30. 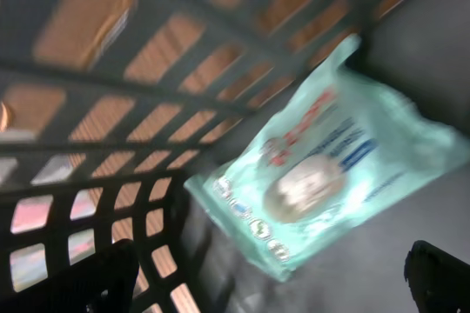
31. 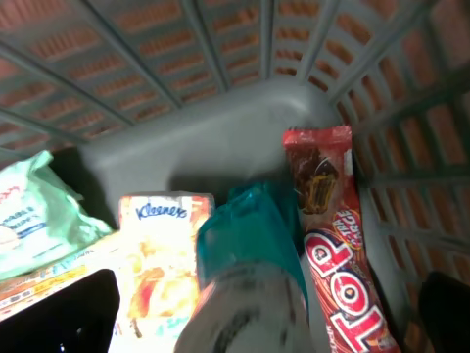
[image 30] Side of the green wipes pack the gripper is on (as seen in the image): left
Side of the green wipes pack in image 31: left.
